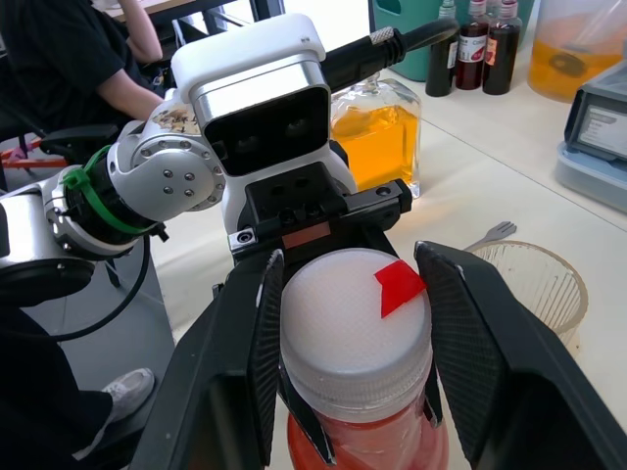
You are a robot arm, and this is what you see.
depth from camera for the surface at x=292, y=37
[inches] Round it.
Roughly 4 in
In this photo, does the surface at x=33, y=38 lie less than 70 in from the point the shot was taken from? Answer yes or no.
Yes
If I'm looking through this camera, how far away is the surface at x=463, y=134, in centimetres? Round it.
Roughly 49 cm
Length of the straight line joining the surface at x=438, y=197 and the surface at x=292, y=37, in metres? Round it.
Roughly 0.33 m
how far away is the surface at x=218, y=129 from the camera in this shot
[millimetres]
Roughly 110 mm
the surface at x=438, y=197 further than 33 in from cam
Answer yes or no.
No
